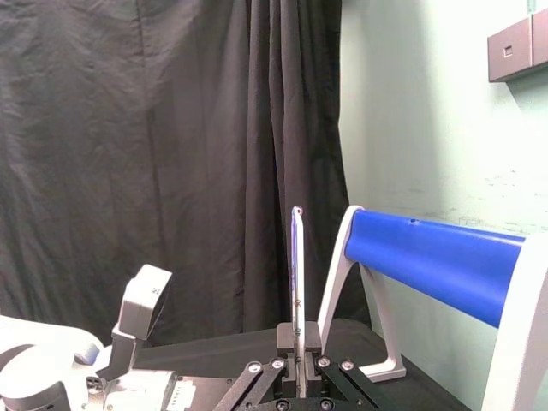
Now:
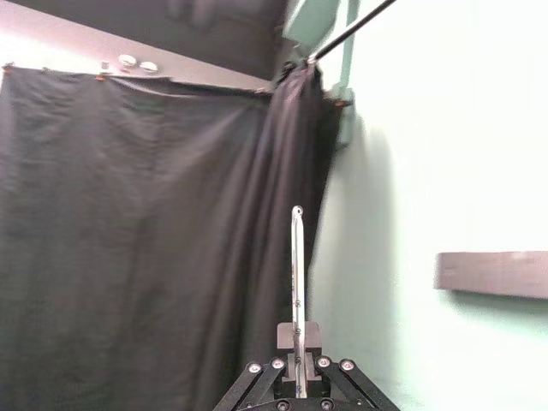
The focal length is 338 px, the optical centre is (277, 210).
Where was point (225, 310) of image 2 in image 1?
[254, 179]
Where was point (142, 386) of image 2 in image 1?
[196, 269]
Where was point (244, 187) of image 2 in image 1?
[245, 46]
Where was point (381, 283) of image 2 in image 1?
[419, 111]
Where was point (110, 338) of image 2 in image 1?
[154, 234]
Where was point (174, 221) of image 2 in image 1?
[181, 104]
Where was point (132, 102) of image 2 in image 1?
out of view
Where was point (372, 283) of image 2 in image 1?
[409, 115]
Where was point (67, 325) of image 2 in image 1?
[111, 230]
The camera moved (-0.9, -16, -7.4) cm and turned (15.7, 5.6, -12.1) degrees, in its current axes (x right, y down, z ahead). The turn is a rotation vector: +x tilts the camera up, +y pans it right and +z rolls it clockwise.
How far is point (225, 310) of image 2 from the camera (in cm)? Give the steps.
Match in image 1: (254, 179)
Lens distortion: small
Without the rotation = (254, 179) rotated by (-15.7, -5.6, 12.1) degrees = (217, 264)
Disparity in y = 264 - 310 = -46 px
Pixels from centre = 264 - 210 = 54 px
Depth = (focal length * move down - pixels from centre * move ahead) / disparity = (338 * (-16) - 54 * (-7.4)) / (-46) = (-5408 - (-399.6)) / (-46) = -5008.4 / (-46) = 108.9 cm
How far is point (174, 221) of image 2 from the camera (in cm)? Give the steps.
Match in image 1: (181, 104)
Lens distortion: small
Without the rotation = (181, 104) rotated by (-15.7, -5.6, 12.1) degrees = (165, 177)
Disparity in y = 177 - 221 = -44 px
Pixels from centre = 177 - 210 = -33 px
Depth = (focal length * move down - pixels from centre * move ahead) / disparity = (338 * (-16) - (-33) * (-7.4)) / (-44) = (-5408 - 244.2) / (-44) = -5652.2 / (-44) = 128.5 cm
